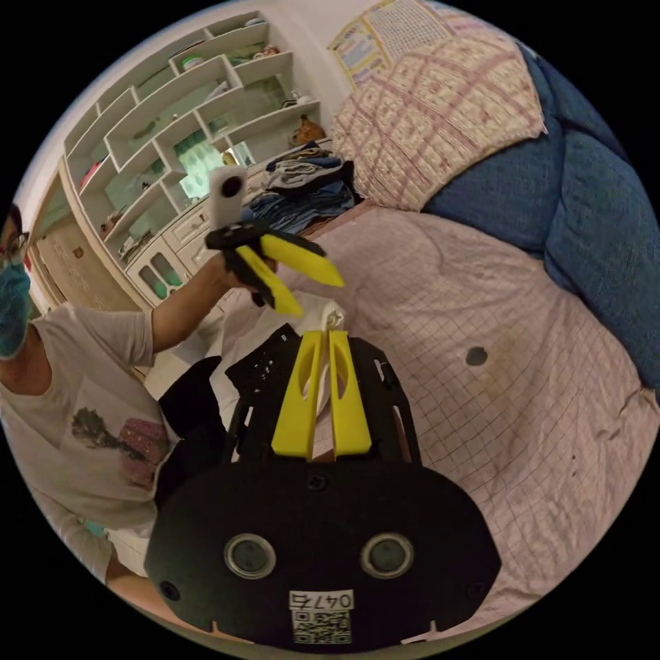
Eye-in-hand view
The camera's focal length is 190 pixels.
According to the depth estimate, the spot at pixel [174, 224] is 1248 millimetres from the camera.
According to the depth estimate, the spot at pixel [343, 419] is 71 millimetres from the camera.
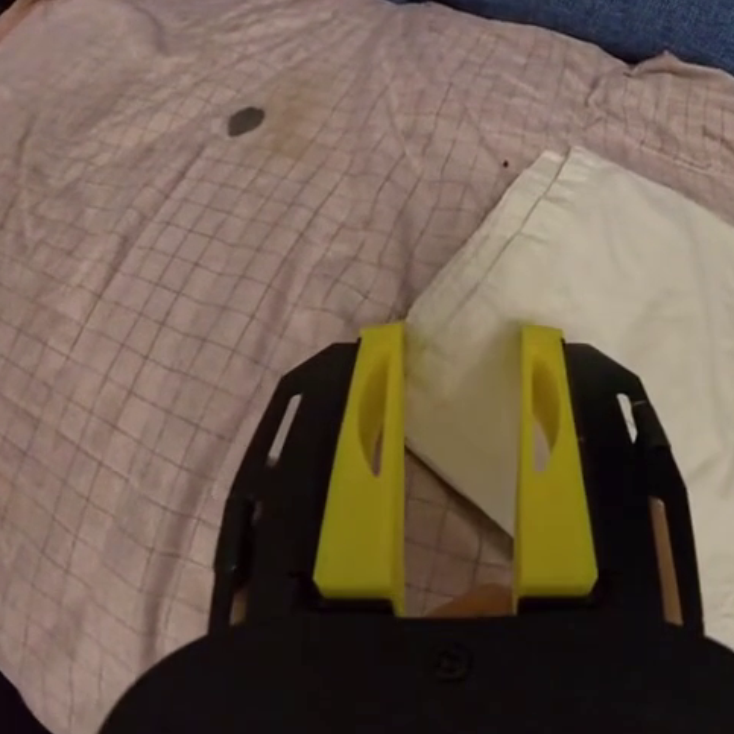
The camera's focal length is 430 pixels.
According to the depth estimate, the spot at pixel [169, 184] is 346 millimetres from the camera.
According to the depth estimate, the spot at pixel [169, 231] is 325 millimetres from the camera.
